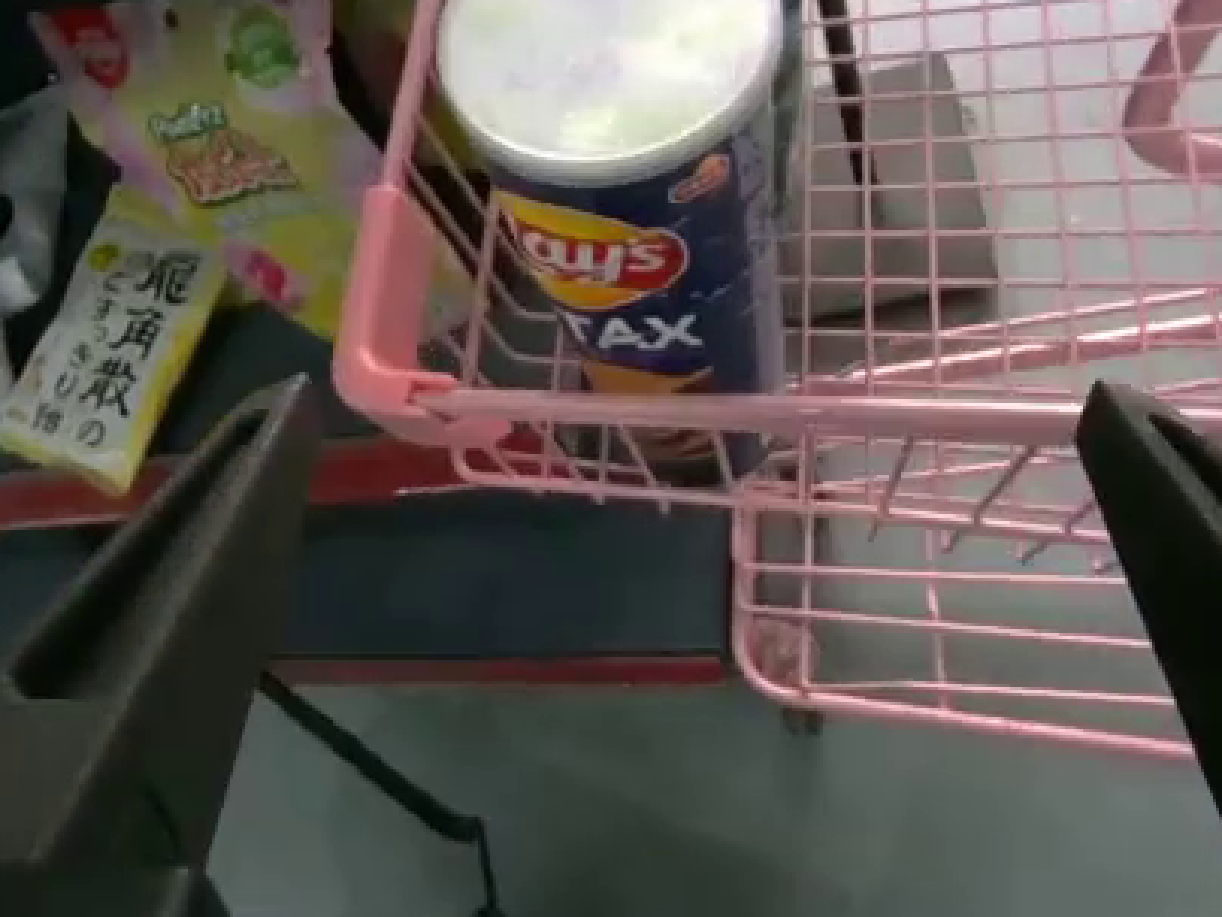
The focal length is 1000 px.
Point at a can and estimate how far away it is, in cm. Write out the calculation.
Pixel: (612, 16)
Endpoints: (476, 146), (769, 146)
Apparent size = 769 - 476 = 293 px
True size ≈ 6.0 cm
Depth = focal length * true size / apparent size = 1000 * 6.0 / 293 = 20.5 cm
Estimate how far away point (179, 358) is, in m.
0.595
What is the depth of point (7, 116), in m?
0.722
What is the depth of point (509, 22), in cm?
20.2
